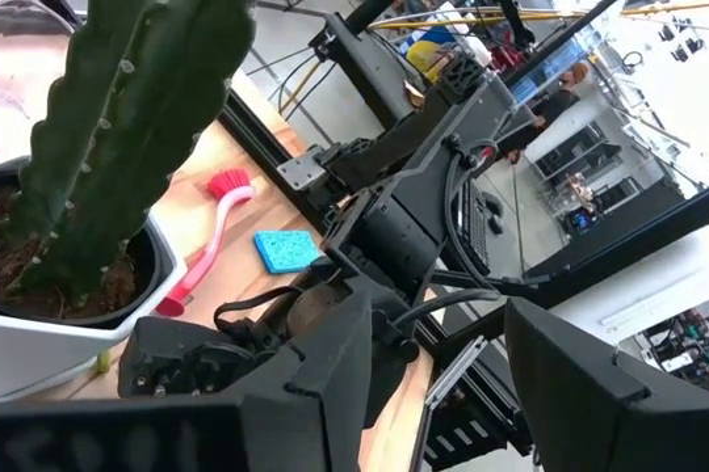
> Does the end effector need a leftward or rightward shift to align with the cactus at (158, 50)?
left
> Distance the end effector must still advance to draw level with the cactus, in centimetres? Round it.
about 10 cm
